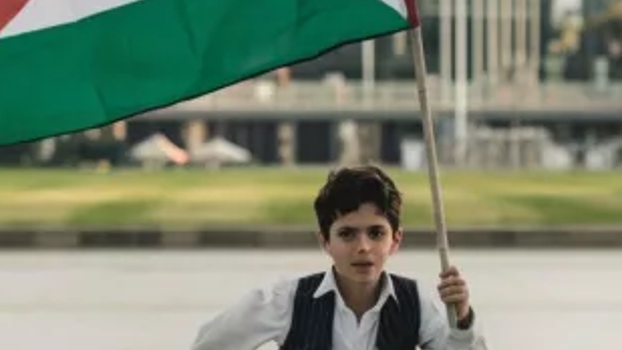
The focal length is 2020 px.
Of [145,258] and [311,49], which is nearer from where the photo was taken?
[311,49]

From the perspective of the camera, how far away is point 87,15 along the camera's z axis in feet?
20.2

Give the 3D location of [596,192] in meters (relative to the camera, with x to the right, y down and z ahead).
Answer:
(7.61, 0.46, 53.70)

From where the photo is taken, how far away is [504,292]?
20937mm

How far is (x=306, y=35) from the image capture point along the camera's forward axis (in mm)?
5937

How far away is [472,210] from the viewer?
41.3 meters

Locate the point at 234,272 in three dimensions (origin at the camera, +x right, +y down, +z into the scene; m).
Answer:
(-0.92, 1.18, 24.50)

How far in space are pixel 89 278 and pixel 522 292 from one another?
5436 millimetres

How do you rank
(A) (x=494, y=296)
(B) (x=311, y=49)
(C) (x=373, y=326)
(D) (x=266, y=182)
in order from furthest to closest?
(D) (x=266, y=182) > (A) (x=494, y=296) > (B) (x=311, y=49) > (C) (x=373, y=326)

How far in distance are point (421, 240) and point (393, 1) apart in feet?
87.7

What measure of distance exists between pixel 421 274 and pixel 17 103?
18.4m

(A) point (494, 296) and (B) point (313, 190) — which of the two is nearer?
(A) point (494, 296)

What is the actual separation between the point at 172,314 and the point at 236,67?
40.2ft

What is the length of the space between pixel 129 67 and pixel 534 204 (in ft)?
128

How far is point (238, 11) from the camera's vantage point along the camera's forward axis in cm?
607

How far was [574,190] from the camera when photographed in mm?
55803

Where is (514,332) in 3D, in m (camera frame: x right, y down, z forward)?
(1.63, 1.27, 16.21)

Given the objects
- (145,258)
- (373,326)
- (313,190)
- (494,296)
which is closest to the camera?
(373,326)

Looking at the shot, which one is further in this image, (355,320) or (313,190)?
(313,190)

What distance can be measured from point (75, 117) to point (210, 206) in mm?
38298

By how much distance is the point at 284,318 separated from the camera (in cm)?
494

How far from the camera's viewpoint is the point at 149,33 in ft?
19.8

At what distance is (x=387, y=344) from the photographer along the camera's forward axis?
4.89m
